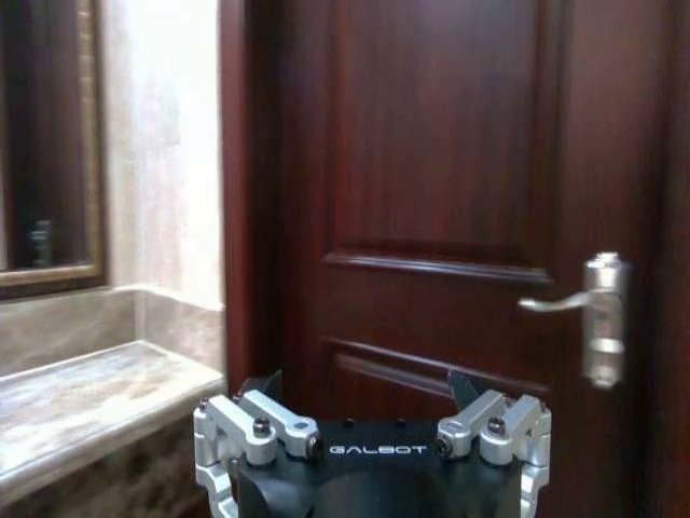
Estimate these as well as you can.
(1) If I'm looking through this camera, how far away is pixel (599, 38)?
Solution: 493 mm.
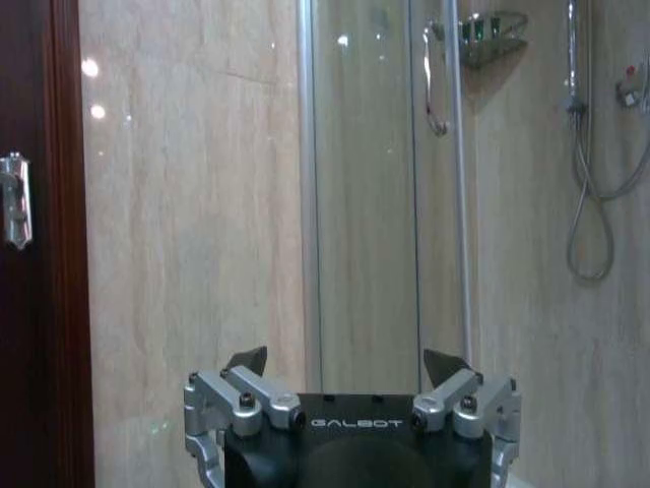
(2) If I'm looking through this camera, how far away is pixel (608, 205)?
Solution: 1035 mm.
